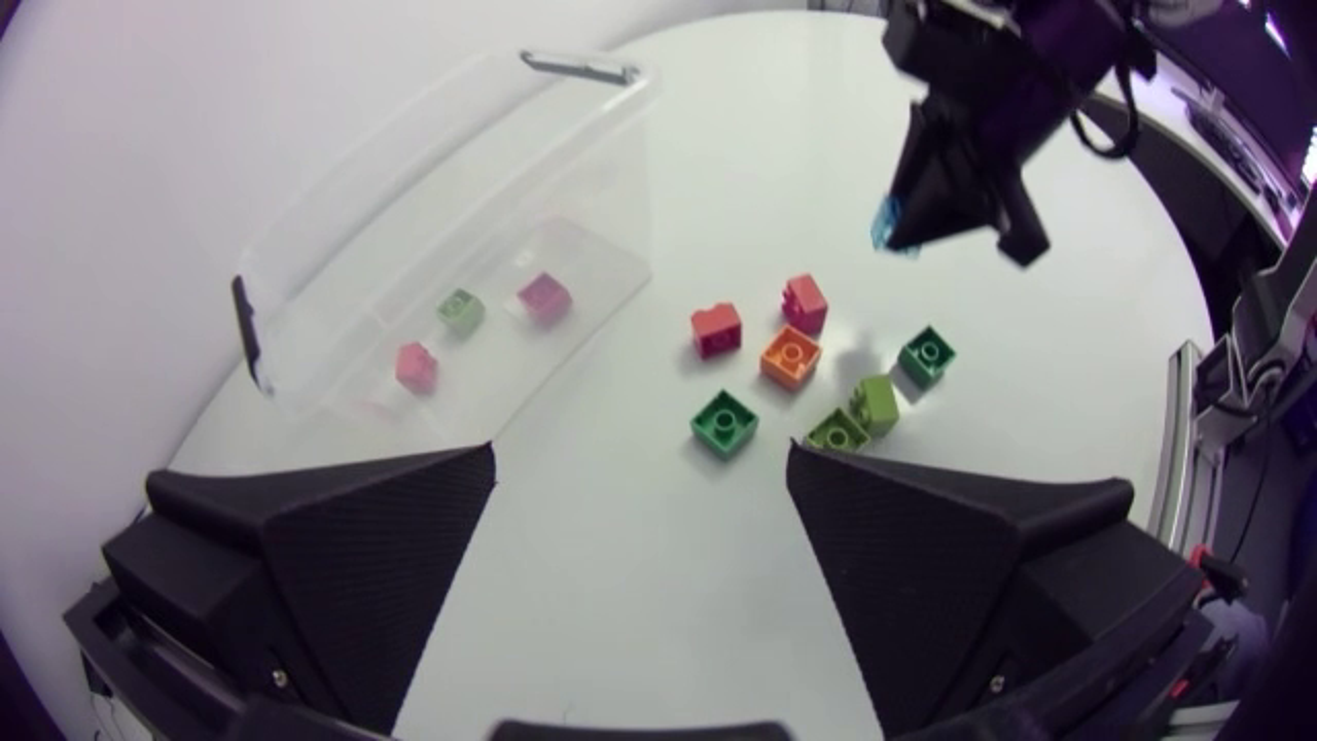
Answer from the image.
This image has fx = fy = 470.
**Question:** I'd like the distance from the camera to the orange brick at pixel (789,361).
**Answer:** approximately 30.2 centimeters

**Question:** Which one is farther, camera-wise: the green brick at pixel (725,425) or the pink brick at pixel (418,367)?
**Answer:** the green brick

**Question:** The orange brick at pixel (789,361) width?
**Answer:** approximately 3.5 centimeters

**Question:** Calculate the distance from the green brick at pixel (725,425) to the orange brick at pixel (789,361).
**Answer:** approximately 6.1 centimeters

